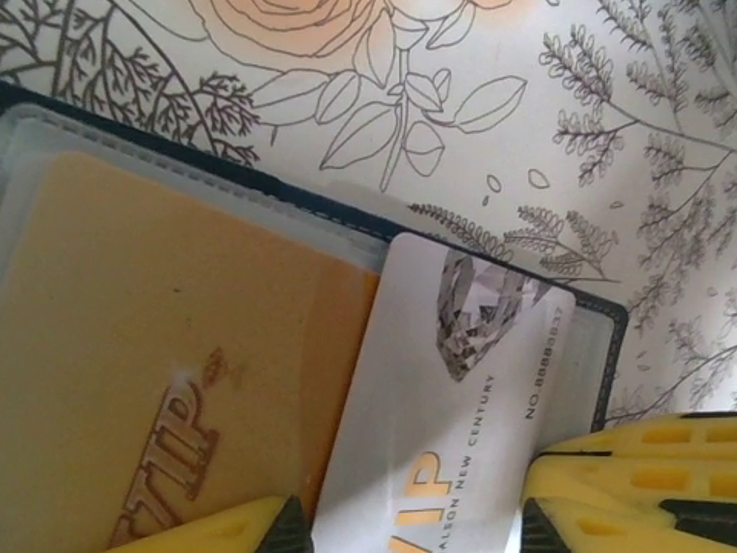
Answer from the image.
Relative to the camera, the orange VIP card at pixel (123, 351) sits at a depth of 3.1 inches.
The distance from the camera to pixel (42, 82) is 3.1 inches.
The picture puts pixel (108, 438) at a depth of 3.1 inches.
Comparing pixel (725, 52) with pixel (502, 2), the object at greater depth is pixel (725, 52).
